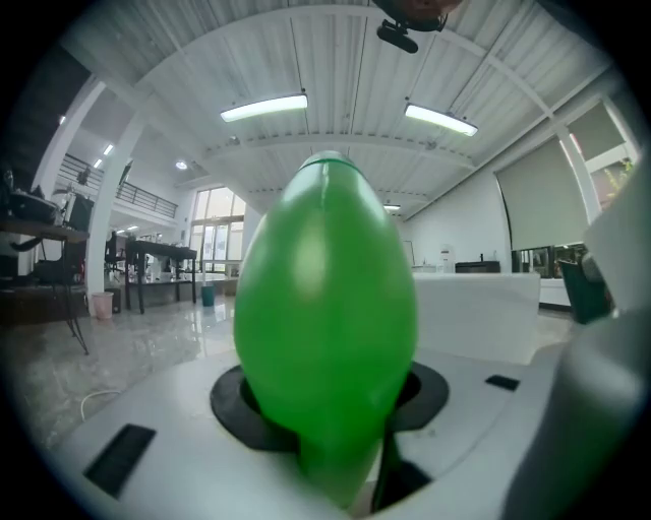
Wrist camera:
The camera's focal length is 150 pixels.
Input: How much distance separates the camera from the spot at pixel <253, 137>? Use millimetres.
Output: 2336 millimetres
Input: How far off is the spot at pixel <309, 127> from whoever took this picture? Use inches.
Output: 87.4 inches
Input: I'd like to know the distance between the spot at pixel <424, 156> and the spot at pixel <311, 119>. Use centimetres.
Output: 246.2 centimetres
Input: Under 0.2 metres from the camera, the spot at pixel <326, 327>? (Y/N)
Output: Y
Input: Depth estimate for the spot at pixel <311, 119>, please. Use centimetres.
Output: 204.4 centimetres
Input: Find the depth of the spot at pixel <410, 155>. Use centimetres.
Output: 271.7 centimetres
